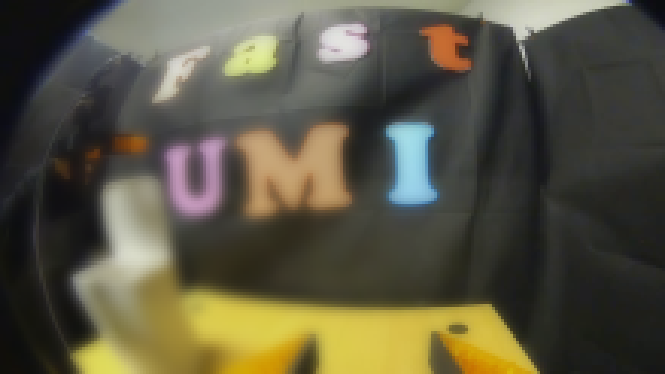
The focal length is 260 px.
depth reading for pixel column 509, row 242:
0.66 m
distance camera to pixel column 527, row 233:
0.65 m
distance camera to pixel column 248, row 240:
0.82 m
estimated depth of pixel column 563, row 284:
0.50 m
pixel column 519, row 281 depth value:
0.64 m
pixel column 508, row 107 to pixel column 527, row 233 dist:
0.48 m
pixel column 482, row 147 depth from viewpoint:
0.69 m
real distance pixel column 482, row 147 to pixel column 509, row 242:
0.35 m
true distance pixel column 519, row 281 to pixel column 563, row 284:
0.16 m
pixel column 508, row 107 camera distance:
0.69 m
